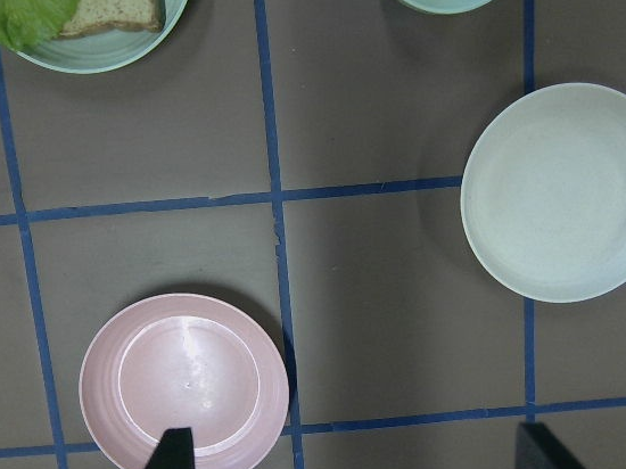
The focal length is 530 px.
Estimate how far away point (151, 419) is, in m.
0.540
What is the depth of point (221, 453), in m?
0.541
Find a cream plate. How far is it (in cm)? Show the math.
Location: (568, 192)
Edge pixels: (565, 83), (565, 302)
Span in the image = 302 - 83 = 219 px
Real span ≈ 20.3 cm
Depth = focal length * real span / span in the image = 530 * 20.3 / 219 = 49.1 cm
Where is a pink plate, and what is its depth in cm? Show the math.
Location: (184, 391)
Edge pixels: (80, 369), (287, 409)
Span in the image = sqrt((287 - 80)^2 + (409 - 369)^2) = 211 px
Real span ≈ 20.7 cm
Depth = focal length * real span / span in the image = 530 * 20.7 / 211 = 52.0 cm
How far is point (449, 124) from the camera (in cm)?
49.6
